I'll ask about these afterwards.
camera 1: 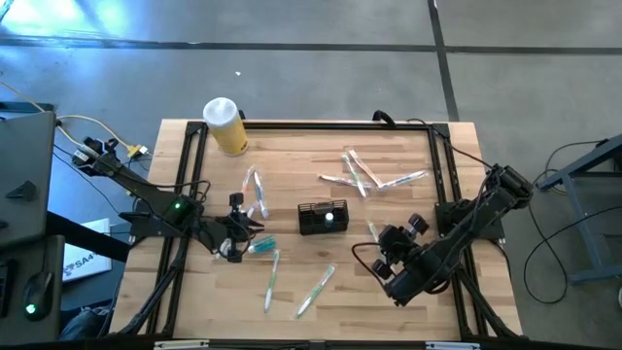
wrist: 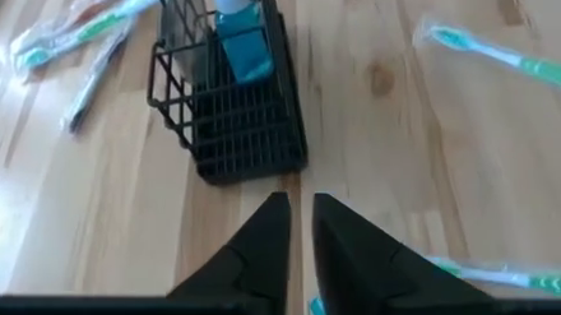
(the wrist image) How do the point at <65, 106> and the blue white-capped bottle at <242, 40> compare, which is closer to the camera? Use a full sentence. Out of the point at <65, 106> and the blue white-capped bottle at <242, 40>, closest to the camera is the blue white-capped bottle at <242, 40>.
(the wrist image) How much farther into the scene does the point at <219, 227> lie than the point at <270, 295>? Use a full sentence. Relative to the camera, the point at <219, 227> is deeper than the point at <270, 295> by 22.7 centimetres.
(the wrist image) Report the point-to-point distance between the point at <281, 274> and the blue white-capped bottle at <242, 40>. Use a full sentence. The 3D distance between the point at <281, 274> and the blue white-capped bottle at <242, 40> comes to 24.8 centimetres.
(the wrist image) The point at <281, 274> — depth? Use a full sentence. Relative to the camera, the point at <281, 274> sits at a depth of 7.0 centimetres.
